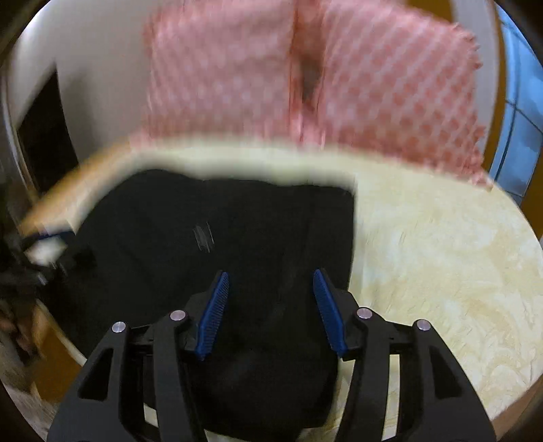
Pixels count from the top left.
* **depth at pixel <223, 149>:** 38 cm
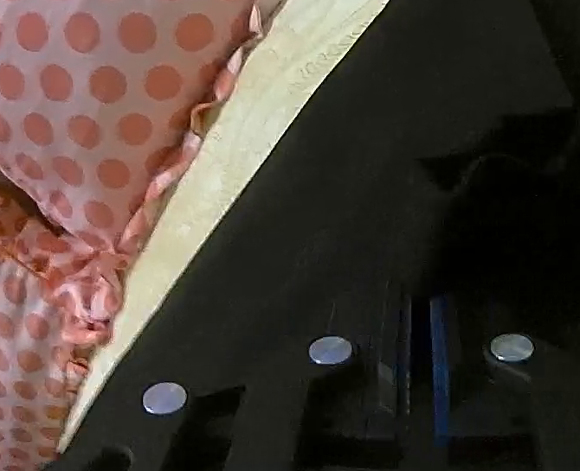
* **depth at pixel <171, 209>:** 40 cm
